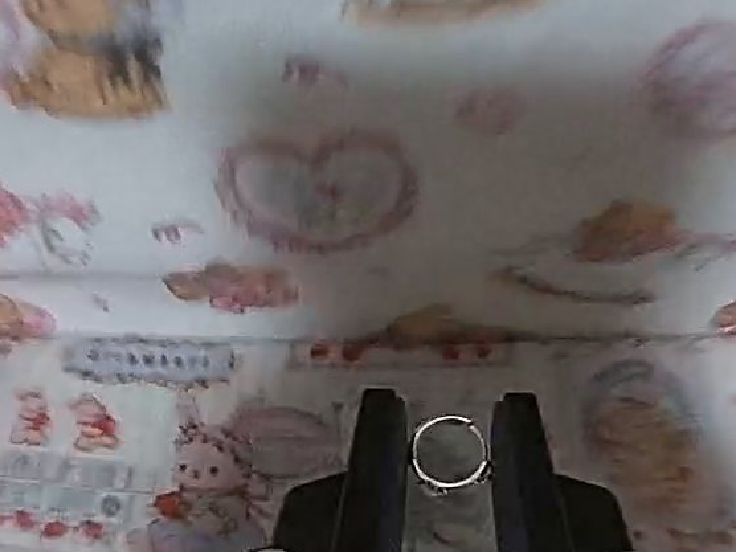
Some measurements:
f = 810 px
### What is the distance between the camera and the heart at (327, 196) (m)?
I'd estimate 0.145 m.

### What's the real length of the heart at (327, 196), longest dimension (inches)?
around 1.4 in

